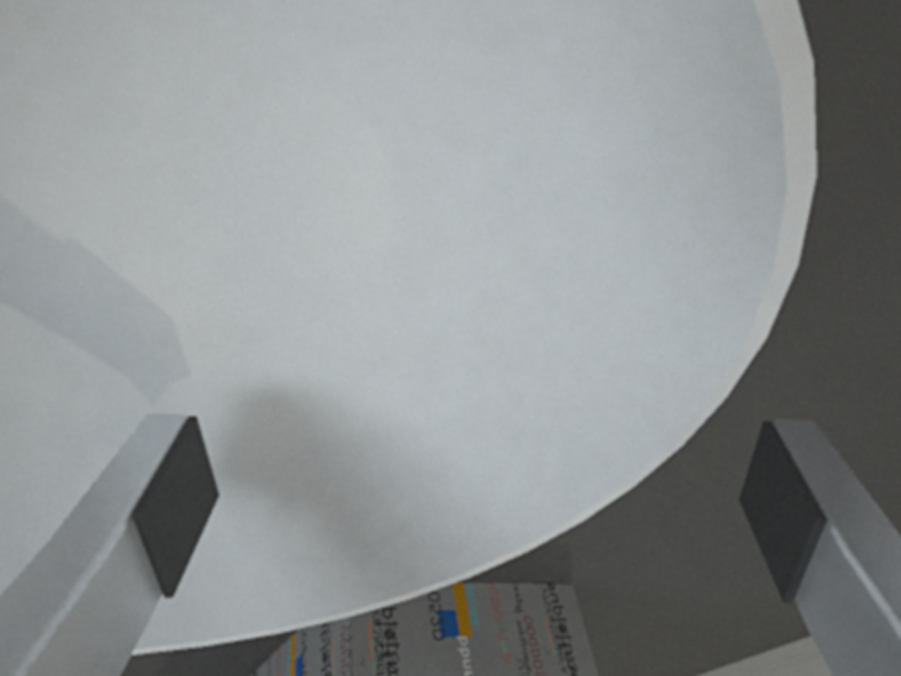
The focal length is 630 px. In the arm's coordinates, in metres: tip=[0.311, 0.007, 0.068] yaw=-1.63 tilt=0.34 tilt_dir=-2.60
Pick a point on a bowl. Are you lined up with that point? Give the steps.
Bowl: at (371, 163)
Going straight down, the gripper lands at: (468, 407)
Error right in the picture ~ -0.013 m
Error up in the picture ~ 0.049 m
Picture right, in the arm's axes = (cos(yaw), sin(yaw)) = (cos(-1.63), sin(-1.63)) = (-0.059, -0.998)
Picture up, in the arm's axes = (-sin(yaw), cos(yaw)) = (0.998, -0.059)
Move = error right * picture right + error up * picture up = -0.013 * (-0.059, -0.998) + 0.049 * (0.998, -0.059) = (0.050, 0.010) m
Target = tip + move = (0.311, 0.007) + (0.050, 0.010) = (0.361, 0.017) m
Distance to move = sqrt(0.050**2 + 0.010**2) = 0.051 m
Lined up (within 0.02 m)? 0.051 >= 0.02, so no
